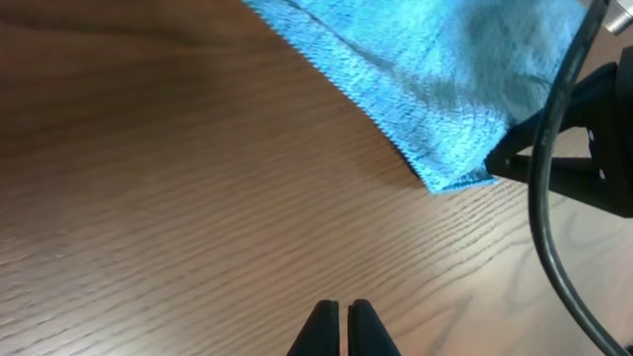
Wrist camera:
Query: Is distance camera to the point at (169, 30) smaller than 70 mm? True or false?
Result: false
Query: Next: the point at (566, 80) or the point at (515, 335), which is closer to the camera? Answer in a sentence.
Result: The nearer one is the point at (566, 80).
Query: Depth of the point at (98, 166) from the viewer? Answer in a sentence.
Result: It's about 143 mm away.
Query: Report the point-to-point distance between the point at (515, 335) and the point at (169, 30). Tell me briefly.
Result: Approximately 309 mm.
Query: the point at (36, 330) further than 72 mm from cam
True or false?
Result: true
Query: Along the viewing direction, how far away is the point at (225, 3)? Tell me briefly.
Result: 164 mm.
